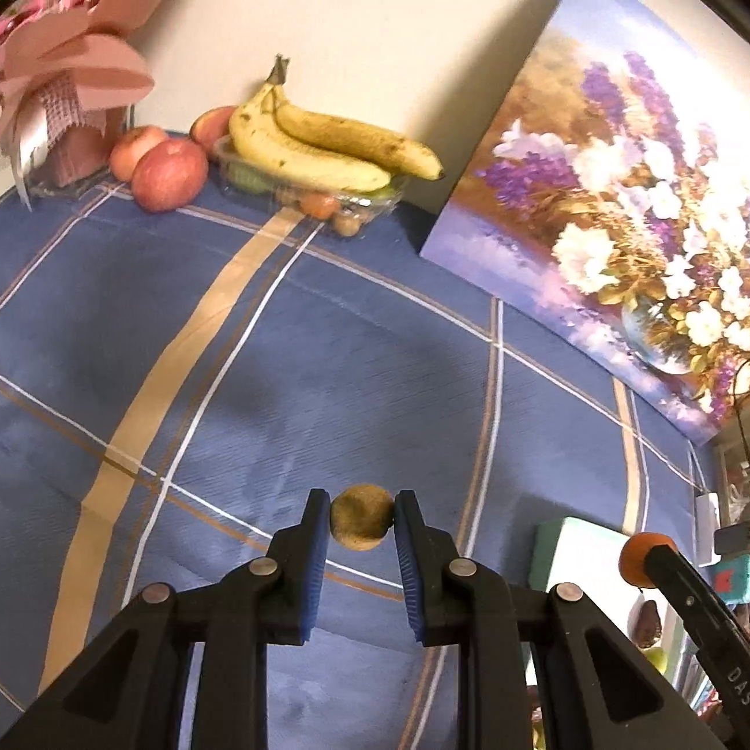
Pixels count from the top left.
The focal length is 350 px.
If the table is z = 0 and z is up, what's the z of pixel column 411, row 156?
8.8 centimeters
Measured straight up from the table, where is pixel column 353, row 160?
6.5 centimeters
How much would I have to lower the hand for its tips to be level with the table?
8.3 centimeters
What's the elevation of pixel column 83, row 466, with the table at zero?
0.0 centimeters
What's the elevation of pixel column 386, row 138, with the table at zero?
9.3 centimeters
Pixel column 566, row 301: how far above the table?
3.9 centimeters
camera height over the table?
21.1 centimeters
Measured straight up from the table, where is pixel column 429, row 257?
0.0 centimeters
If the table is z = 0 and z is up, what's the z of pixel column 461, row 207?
6.5 centimeters
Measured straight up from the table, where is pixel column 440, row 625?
14.4 centimeters
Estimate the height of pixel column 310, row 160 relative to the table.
6.0 centimeters
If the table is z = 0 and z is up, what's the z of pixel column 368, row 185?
5.2 centimeters
